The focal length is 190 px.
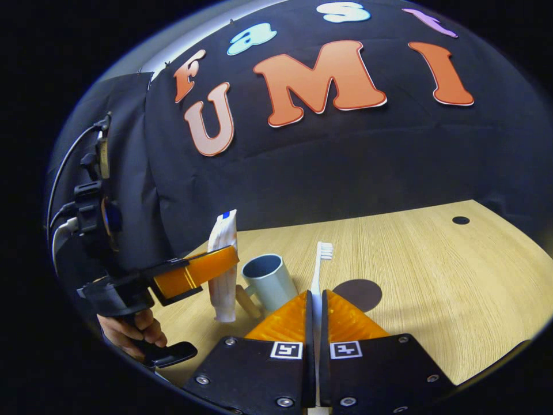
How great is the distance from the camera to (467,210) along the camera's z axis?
0.319 metres

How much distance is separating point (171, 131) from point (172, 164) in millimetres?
184

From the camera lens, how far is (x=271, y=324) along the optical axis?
9.1cm

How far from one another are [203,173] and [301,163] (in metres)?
0.437

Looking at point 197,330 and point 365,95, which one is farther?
point 365,95

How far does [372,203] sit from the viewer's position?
0.510 meters

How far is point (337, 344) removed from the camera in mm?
59

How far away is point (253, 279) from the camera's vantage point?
238 millimetres

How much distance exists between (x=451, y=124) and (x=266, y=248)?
692 millimetres

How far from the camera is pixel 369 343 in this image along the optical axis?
5.4 cm

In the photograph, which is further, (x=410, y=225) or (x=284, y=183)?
(x=284, y=183)

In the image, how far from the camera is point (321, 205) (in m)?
0.585

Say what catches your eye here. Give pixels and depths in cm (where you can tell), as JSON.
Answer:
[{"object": "toothpaste", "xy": [224, 298]}, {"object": "desktop", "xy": [450, 276], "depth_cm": 17.9}, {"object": "cup", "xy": [268, 280], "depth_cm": 23.9}, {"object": "coaster", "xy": [359, 293], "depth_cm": 24.8}, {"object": "toothbrush", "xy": [319, 271]}]

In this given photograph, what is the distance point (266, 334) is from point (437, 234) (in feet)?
1.440

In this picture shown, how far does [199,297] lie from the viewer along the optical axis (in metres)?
0.358

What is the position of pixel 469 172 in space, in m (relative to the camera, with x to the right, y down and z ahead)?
(0.570, -0.133, 0.313)

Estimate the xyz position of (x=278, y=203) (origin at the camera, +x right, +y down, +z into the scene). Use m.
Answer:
(0.007, -0.017, 0.651)
